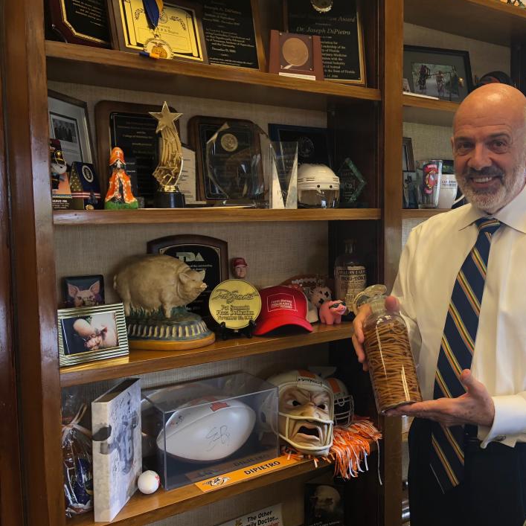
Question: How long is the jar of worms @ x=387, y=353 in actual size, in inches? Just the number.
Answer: 9.9

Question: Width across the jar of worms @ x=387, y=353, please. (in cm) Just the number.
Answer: 9.2

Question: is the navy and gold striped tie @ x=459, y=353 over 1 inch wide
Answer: yes

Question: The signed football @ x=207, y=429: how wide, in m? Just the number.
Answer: 0.151

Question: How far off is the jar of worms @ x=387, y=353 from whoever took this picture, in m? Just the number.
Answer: 1.615

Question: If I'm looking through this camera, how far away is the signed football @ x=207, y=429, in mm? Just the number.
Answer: 1835

